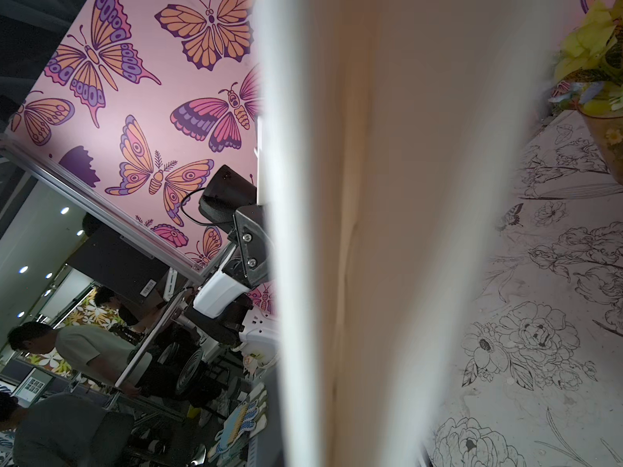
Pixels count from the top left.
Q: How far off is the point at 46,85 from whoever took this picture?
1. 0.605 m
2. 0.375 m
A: 1. 0.605 m
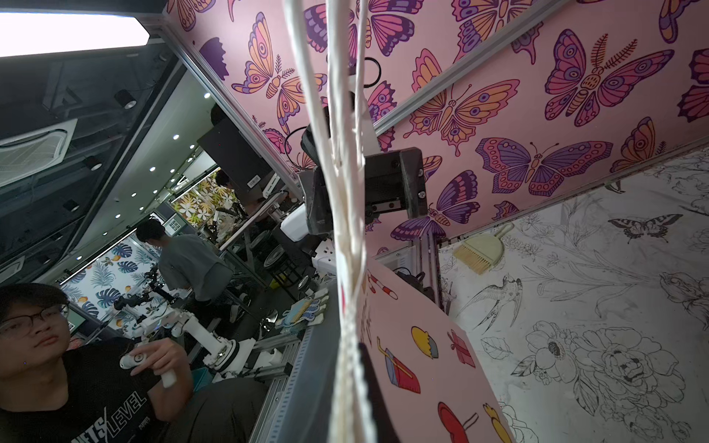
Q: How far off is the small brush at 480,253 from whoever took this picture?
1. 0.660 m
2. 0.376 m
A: 1. 0.660 m
